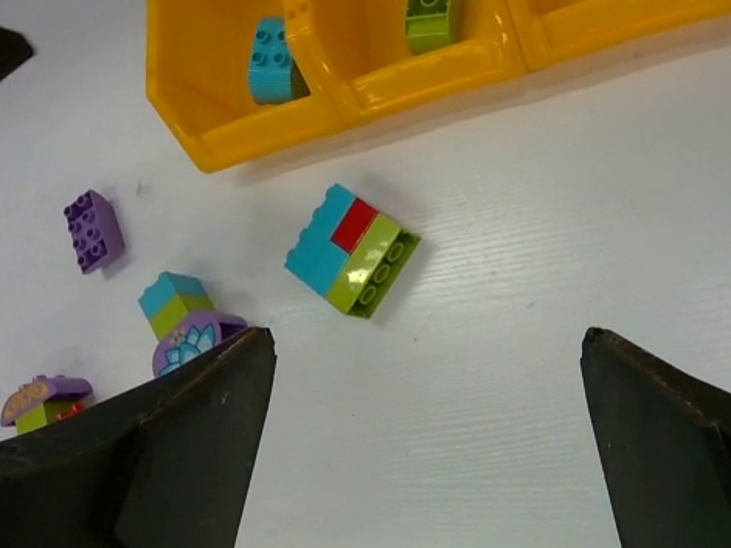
1. If someone slid the purple brick near [97, 238] over to the small lime green lego near [435, 5], would it travel up or down in the frame?
A) down
B) up
B
2. Locate the purple brick near [97, 238] first; is the small lime green lego near [435, 5] on its left or right side in the image?
A) left
B) right
B
3. Will moving the gripper forward by 0.5 m undershoot the small lime green lego near [435, 5] at the fingertips?
A) Yes
B) No
B
